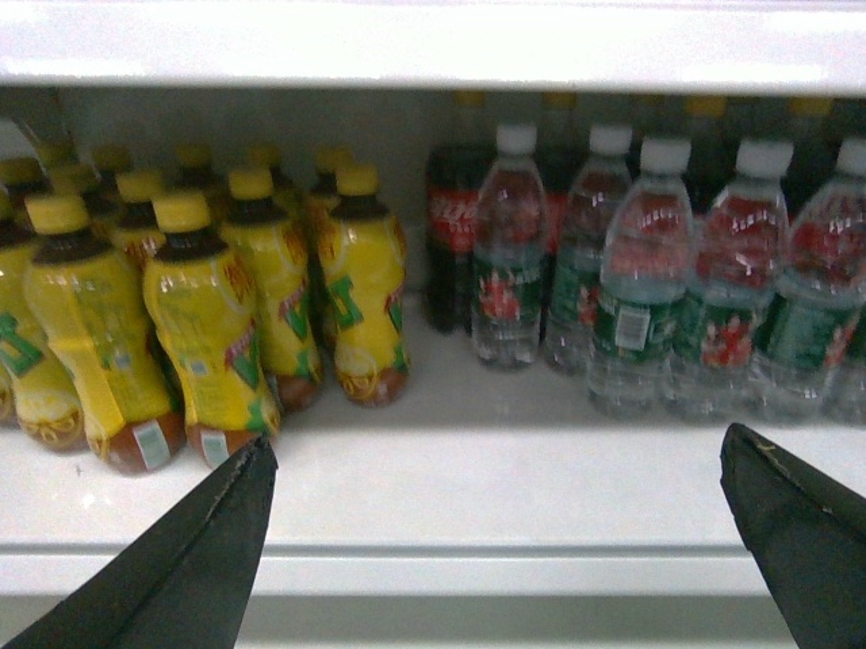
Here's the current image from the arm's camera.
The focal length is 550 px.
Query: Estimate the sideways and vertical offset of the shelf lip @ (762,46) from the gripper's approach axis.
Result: 109 mm to the right, 61 mm up
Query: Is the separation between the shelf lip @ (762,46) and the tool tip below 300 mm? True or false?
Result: true
